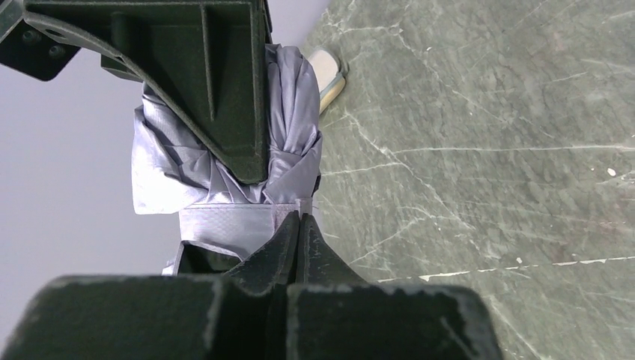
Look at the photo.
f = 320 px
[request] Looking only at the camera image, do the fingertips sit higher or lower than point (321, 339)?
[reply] higher
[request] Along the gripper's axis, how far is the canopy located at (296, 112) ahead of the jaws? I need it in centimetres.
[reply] roughly 4.4 centimetres
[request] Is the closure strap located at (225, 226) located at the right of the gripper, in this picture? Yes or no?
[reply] no
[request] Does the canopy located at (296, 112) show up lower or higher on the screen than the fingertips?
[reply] higher
